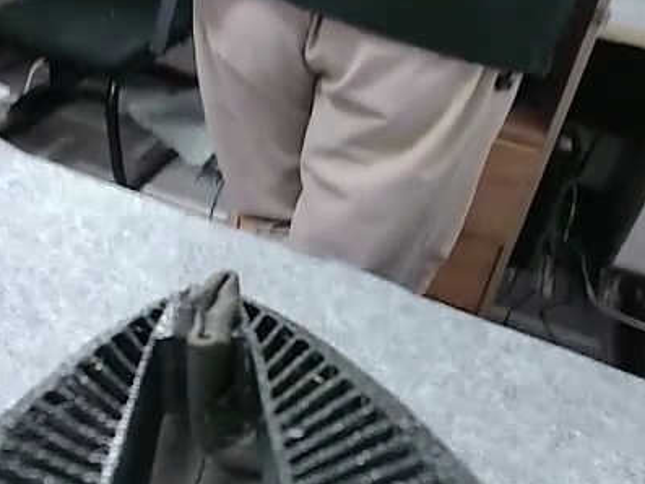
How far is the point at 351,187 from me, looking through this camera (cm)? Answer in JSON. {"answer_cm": 72}
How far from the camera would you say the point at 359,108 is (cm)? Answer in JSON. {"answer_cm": 67}
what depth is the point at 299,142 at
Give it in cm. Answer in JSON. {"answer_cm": 78}
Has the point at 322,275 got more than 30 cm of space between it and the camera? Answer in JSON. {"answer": true}
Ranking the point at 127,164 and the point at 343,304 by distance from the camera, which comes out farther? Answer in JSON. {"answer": "point at 127,164"}
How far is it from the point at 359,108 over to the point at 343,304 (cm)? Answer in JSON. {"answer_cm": 18}
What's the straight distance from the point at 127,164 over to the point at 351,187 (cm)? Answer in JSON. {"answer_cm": 127}
